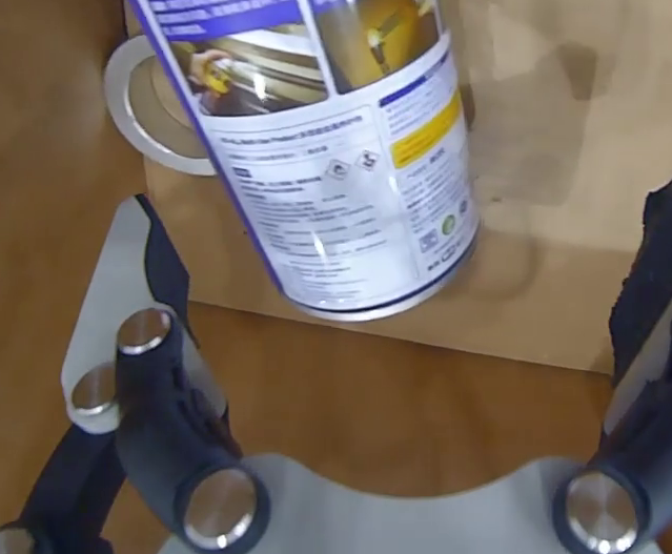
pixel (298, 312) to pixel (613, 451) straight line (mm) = 187
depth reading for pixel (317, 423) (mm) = 222
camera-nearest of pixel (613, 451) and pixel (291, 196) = pixel (613, 451)
